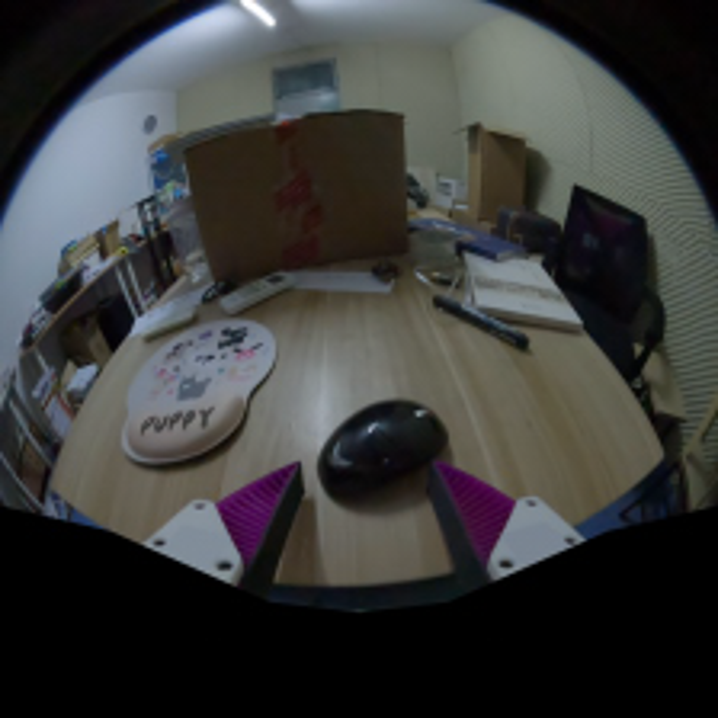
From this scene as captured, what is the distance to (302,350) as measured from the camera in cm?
33.1

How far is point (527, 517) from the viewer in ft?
0.261

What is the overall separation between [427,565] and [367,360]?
0.711 feet

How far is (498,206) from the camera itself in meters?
1.719

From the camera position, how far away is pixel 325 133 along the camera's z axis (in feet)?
1.225

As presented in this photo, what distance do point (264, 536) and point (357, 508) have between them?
0.360ft

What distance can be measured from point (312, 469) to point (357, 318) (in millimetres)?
222

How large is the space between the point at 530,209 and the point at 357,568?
2.491 meters

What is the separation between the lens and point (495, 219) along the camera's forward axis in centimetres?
180.2

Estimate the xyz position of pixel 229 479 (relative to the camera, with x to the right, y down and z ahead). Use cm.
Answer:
(-11.0, 10.2, 20.2)

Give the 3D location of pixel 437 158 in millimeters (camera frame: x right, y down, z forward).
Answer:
(1041, -2661, 2923)

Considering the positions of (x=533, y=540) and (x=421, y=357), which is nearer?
(x=533, y=540)

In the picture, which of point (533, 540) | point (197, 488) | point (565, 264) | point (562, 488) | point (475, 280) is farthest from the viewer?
point (565, 264)

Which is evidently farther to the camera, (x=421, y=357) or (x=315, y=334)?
(x=315, y=334)

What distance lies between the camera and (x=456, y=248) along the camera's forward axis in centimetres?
53.4

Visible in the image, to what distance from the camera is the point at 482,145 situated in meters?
1.418

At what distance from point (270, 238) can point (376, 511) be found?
19.55 inches

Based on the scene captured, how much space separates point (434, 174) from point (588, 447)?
12.160 ft

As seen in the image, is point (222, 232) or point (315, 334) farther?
point (222, 232)

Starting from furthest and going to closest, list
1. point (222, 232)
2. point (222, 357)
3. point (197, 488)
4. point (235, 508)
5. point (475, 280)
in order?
point (222, 232) → point (475, 280) → point (222, 357) → point (197, 488) → point (235, 508)

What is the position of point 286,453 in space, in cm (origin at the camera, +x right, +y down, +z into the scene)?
(-6.1, 8.0, 22.2)

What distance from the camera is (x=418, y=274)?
47.7 cm

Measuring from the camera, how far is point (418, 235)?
511mm
